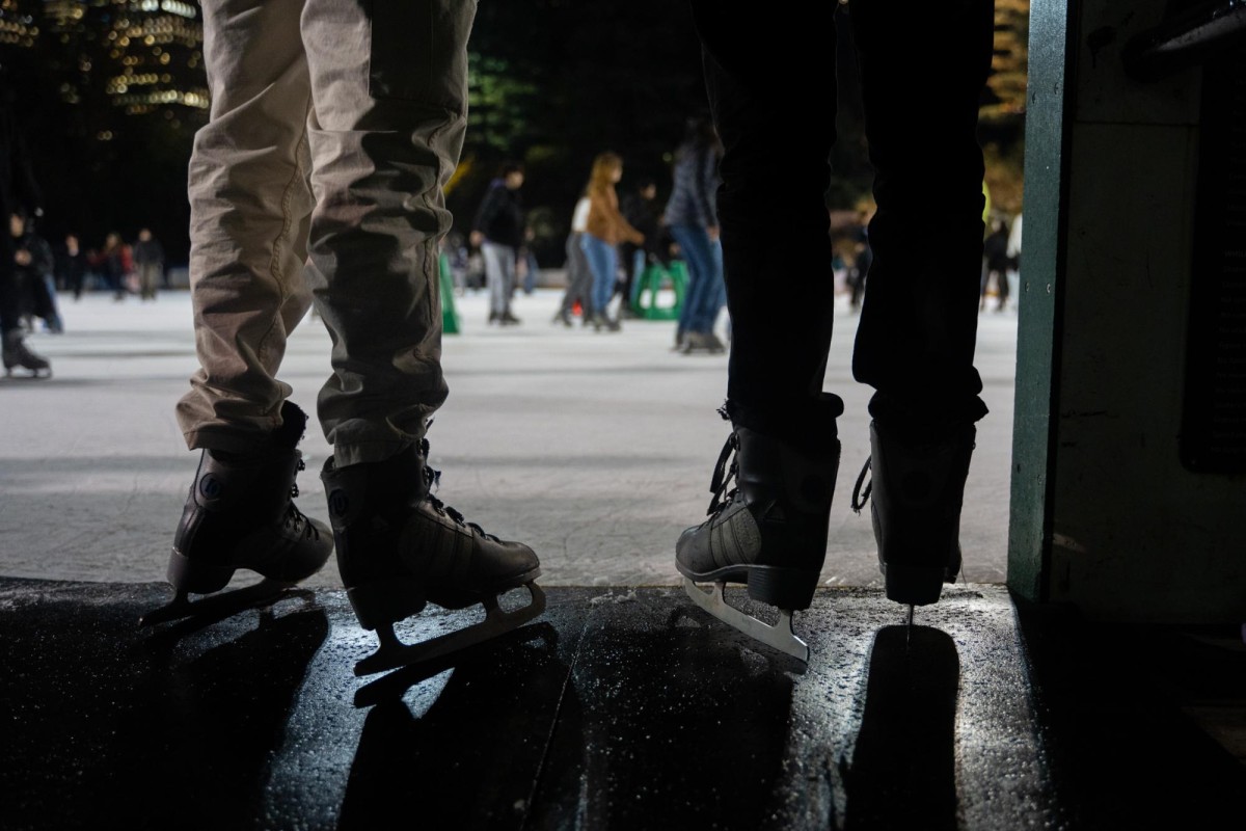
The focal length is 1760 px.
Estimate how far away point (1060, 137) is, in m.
2.248
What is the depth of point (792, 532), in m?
2.152
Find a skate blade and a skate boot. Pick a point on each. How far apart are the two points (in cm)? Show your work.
Skate blade: at (450, 641), depth ≈ 216.9 cm
Skate boot: at (762, 532), depth ≈ 216.0 cm
Offset in the image plane ≈ 40.7 cm
Depth offset = 216.9 - 216.0 = 0.9 cm
Distance = √(offset in the image plane² + depth offset²) = √(40.7² + 0.9²) = 40.7 cm
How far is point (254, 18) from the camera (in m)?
2.230
